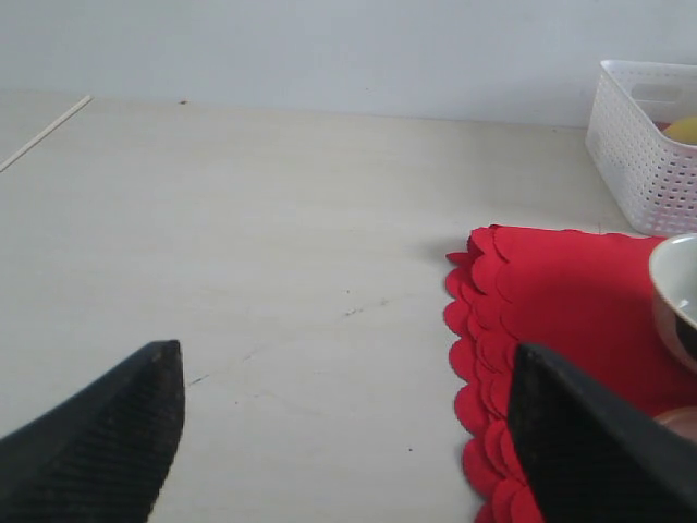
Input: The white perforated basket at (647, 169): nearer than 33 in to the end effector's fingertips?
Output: Yes.
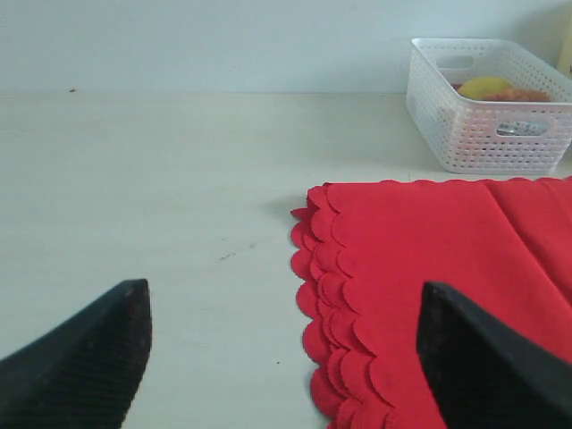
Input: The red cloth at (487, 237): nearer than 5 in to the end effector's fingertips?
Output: No.
